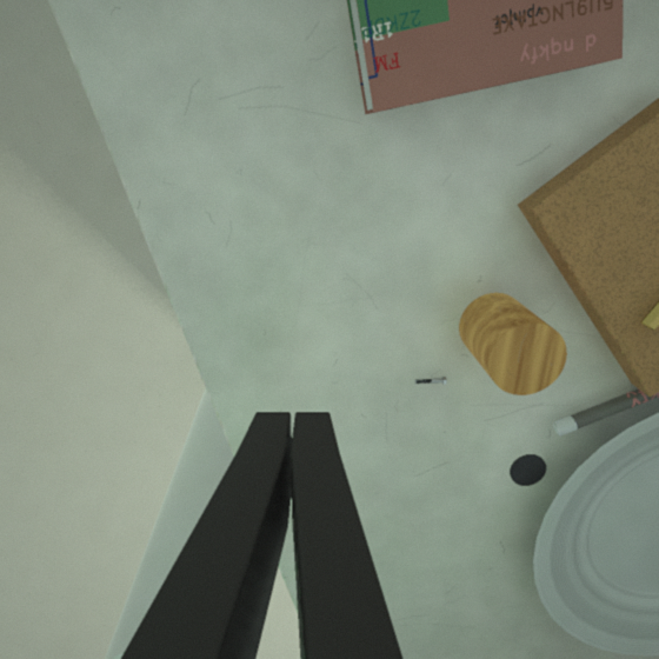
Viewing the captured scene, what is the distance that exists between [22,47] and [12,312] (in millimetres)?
462

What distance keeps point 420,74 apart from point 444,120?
0.044 meters

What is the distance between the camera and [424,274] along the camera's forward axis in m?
0.301

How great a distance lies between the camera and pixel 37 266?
948 mm

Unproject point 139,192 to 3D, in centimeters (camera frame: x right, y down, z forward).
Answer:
(-10.3, -7.4, 27.6)

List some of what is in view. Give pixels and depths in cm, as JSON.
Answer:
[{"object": "pen", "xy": [601, 411], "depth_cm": 33.1}, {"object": "coin", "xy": [527, 470], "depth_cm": 35.3}, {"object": "box", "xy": [610, 239], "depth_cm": 27.8}, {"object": "bolt", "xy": [432, 380], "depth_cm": 32.2}, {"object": "cylinder", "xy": [512, 344], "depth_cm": 26.1}]

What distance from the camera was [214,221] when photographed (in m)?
0.283

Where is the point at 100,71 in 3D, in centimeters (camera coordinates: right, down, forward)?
(-11.4, -12.9, 25.4)

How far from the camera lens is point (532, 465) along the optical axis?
1.153ft

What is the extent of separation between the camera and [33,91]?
0.845 m

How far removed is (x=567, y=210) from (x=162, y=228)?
21.9cm

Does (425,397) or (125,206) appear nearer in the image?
(425,397)

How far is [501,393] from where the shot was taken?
33.2 cm

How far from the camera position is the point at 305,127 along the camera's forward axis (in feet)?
0.881

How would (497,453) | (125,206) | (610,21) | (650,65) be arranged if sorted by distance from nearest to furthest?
(610,21), (650,65), (497,453), (125,206)

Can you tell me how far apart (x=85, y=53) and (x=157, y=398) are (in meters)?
0.885

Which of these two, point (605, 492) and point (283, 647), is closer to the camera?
point (605, 492)

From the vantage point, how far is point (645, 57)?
0.265m
